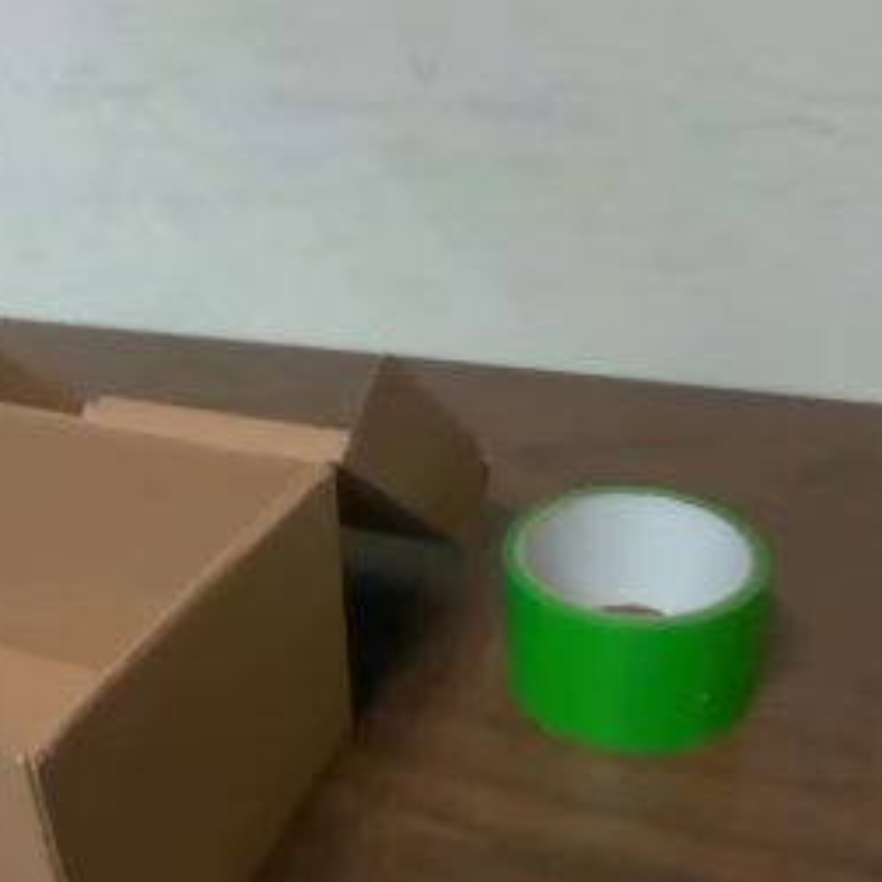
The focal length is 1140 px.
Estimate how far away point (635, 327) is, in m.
0.612
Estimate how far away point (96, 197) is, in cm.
66.2
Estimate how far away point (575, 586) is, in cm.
42.0
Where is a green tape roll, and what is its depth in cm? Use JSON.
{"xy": [635, 565], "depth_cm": 42.0}
